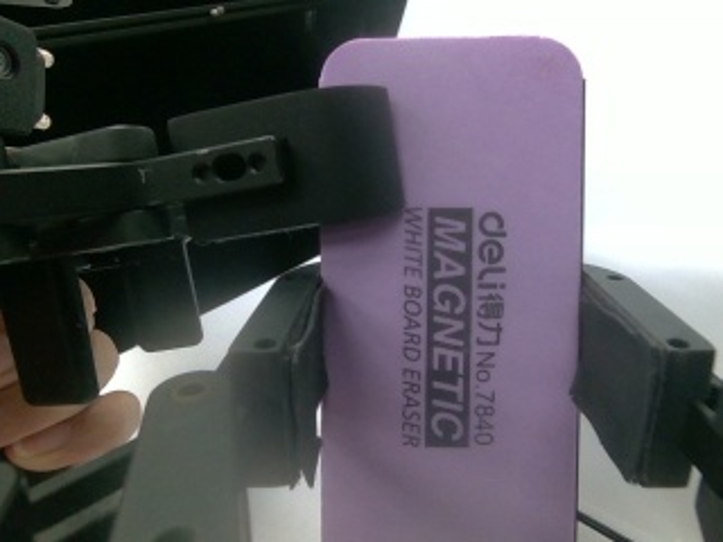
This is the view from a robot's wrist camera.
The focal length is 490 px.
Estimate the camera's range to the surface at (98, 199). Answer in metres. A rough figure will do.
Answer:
About 0.09 m
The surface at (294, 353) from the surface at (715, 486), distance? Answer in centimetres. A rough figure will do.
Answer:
About 6 cm
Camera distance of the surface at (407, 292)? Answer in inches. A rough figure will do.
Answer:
About 3 in
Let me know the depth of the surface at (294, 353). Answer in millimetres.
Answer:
About 67 mm
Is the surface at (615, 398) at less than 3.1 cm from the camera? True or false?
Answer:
False
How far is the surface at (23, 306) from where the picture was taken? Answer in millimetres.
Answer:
About 112 mm
